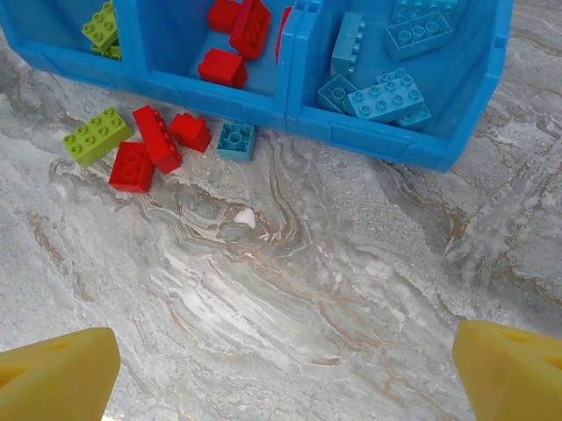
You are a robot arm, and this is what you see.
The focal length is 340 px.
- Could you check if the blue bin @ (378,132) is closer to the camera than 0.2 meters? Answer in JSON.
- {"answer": false}
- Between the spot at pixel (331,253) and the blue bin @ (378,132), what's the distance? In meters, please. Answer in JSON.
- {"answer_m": 0.116}
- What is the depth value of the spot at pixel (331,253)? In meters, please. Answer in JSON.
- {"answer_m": 0.319}
